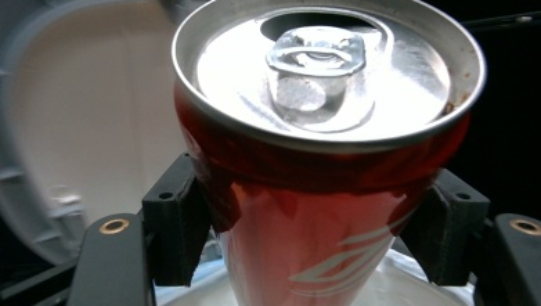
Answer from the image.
- camera to point 468,204 distance pls
[inches] Format: JSON
- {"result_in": 2.8}
- Does point 360,303 or point 460,209 sit farther from the camera? Format: JSON
- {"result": "point 360,303"}
- Work out how far point 181,267 is from point 466,229. [inches] Format: JSON
- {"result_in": 2.8}
- Is point 216,294 at less than 15 in from the camera? Format: JSON
- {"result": true}
- How far back from the lens is point 466,229, in inches? Format: JSON
- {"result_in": 2.8}
- Which is more close to camera, point 181,267 or point 522,28? Format: JSON
- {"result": "point 181,267"}
- If you stretched a string from point 360,303 straight to point 216,294, how long would it be, in inches? Format: JSON
- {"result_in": 4.3}
- Let me check the distance from point 522,28 to point 468,204. [inches] Format: JSON
- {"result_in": 34.3}
